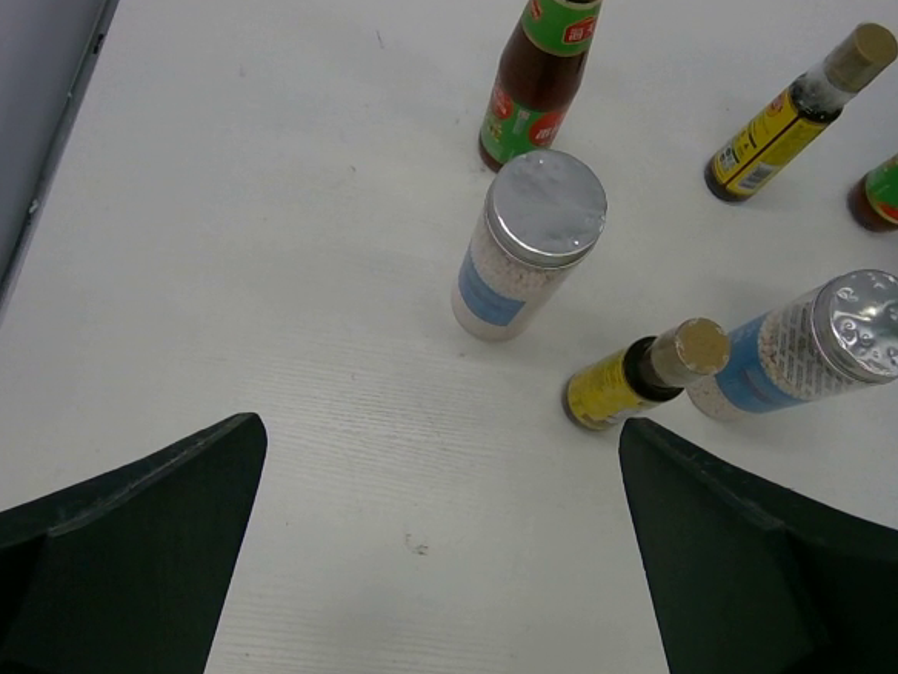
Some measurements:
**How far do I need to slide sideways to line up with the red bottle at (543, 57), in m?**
right 0.048 m

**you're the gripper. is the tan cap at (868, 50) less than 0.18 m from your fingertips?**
no

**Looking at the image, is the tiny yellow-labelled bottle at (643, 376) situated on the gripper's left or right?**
right

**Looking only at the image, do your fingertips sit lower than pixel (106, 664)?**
no

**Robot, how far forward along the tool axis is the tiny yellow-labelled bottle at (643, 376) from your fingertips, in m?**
~0.106 m

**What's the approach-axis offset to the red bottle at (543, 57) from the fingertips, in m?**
~0.252 m

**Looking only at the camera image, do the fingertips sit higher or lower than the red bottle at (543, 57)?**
lower

